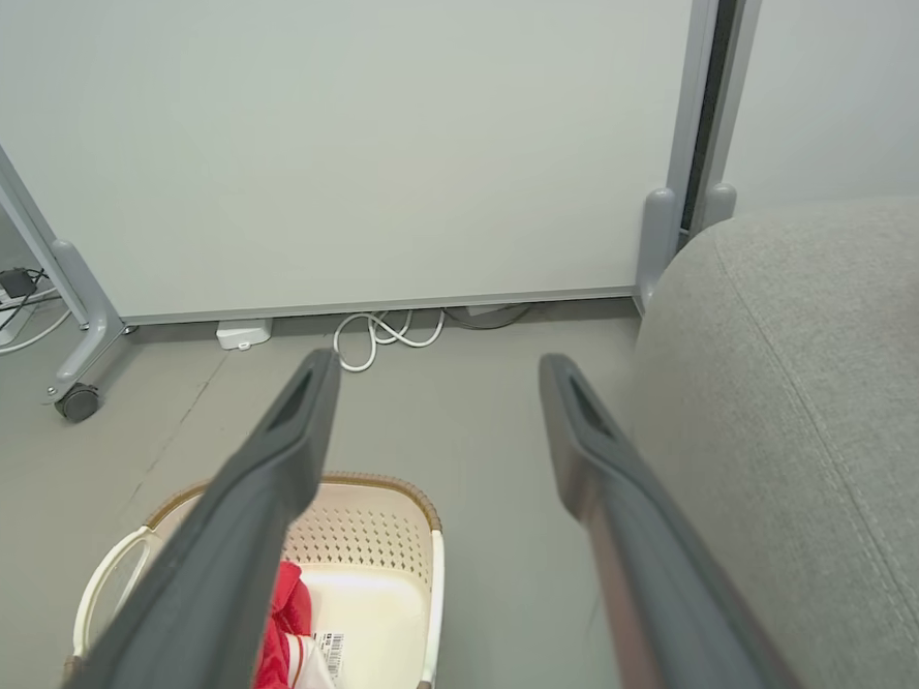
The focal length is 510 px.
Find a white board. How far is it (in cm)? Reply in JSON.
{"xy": [305, 138], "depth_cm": 69.0}
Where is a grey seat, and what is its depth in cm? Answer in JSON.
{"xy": [902, 526], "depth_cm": 20.9}
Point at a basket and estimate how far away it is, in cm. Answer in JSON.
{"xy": [365, 543], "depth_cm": 54.5}
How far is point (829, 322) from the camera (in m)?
0.299
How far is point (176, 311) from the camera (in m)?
0.907
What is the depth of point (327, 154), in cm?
70.3
